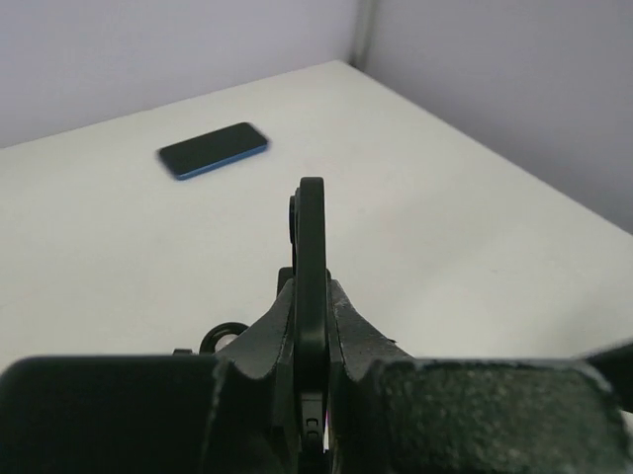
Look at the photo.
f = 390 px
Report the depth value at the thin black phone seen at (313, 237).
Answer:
Around 11.2 centimetres.
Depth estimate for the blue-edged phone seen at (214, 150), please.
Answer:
About 53.8 centimetres from the camera.
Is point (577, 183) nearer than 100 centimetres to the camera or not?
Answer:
Yes
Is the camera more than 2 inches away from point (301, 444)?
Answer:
Yes
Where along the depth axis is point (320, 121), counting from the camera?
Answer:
Maybe 63.0 centimetres.
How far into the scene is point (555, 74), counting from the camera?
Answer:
The depth is 56.0 centimetres.
